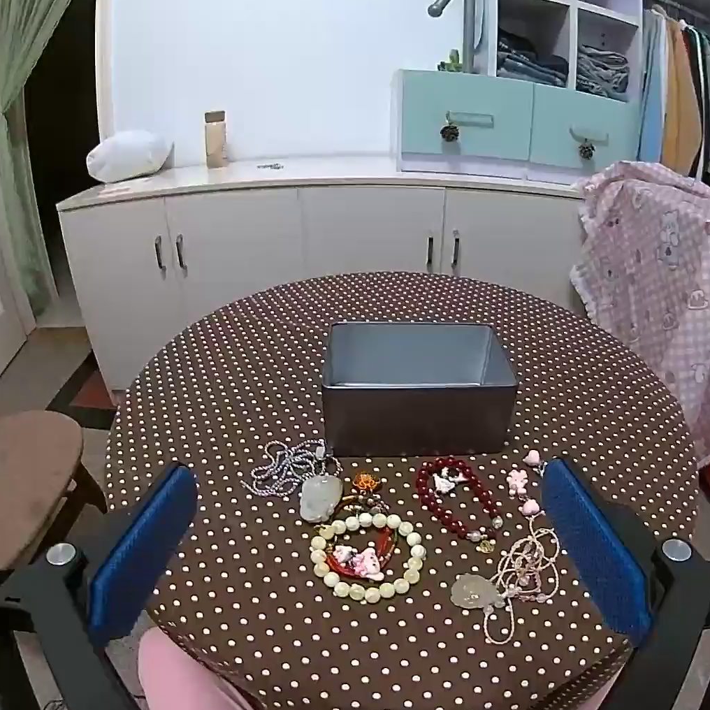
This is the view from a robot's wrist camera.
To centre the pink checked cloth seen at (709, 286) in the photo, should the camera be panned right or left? right
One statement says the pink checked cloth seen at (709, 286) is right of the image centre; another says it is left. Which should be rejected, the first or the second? the second
